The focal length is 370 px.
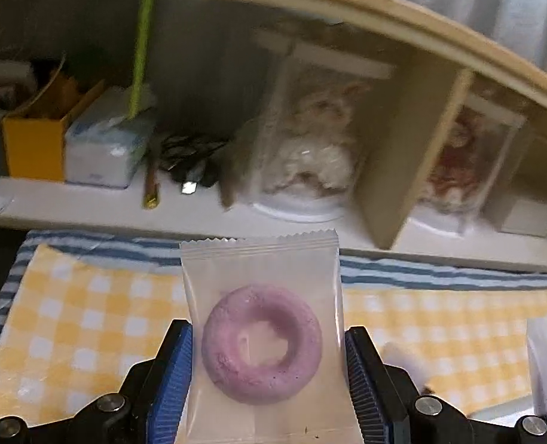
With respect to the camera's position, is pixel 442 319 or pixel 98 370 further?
pixel 442 319

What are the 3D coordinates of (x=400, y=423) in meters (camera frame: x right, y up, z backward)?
(0.027, -0.042, -0.070)

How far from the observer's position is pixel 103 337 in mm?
311

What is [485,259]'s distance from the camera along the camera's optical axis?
1.725 ft

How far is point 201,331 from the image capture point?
0.362 ft

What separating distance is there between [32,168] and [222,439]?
512 millimetres

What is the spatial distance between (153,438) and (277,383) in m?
0.045

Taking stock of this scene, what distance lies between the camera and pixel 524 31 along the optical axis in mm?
482

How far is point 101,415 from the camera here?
0.068m

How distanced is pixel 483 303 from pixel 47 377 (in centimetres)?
50.5

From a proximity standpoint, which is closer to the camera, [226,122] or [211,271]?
[211,271]

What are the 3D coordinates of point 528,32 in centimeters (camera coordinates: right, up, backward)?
(43.2, 32.0, -48.1)

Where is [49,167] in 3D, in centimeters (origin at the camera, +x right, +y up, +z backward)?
(-31.4, 7.8, -47.0)

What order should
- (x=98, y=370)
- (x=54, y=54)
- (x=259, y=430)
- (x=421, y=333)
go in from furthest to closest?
(x=54, y=54) → (x=421, y=333) → (x=98, y=370) → (x=259, y=430)

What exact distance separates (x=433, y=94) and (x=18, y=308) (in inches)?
19.10

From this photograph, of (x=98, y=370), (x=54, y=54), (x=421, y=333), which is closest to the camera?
(x=98, y=370)

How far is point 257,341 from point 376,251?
387 mm

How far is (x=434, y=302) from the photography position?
17.14 inches

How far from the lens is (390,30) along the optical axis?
11.30 inches

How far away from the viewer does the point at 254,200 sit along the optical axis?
0.498 meters

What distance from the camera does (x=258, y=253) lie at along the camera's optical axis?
125mm

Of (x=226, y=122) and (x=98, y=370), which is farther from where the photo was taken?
(x=226, y=122)

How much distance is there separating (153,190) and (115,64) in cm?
26.0
